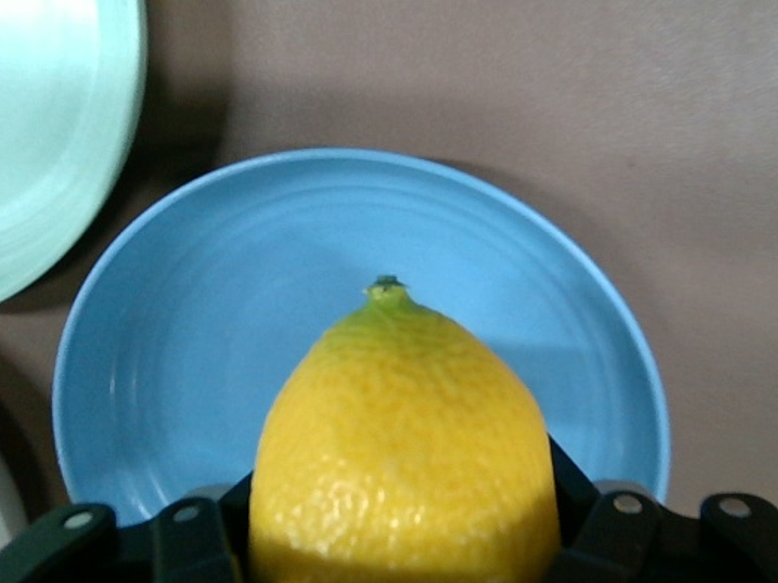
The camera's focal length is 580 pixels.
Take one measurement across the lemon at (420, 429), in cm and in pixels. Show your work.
Real size ≈ 5.2 cm
Edges: (264, 429), (545, 429)
Size in the image = 545 - 264 = 281 px
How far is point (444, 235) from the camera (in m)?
0.180
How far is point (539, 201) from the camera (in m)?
0.185
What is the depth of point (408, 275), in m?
0.187
